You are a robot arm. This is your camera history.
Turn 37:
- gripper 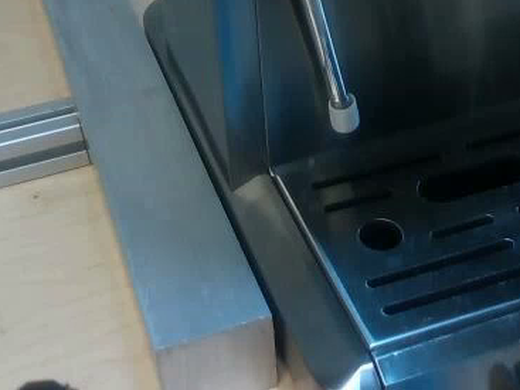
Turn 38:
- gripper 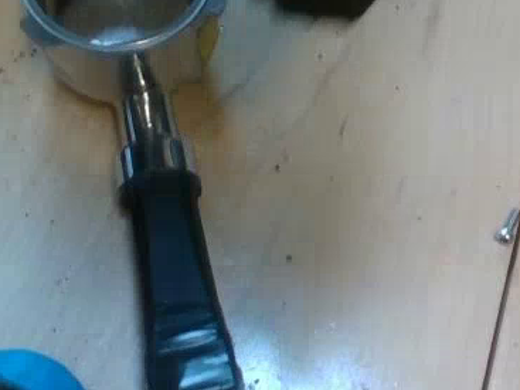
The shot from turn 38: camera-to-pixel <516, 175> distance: 11.5 inches
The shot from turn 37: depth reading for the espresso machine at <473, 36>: 15.6 inches
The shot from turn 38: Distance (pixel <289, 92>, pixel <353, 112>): 0.9 inches
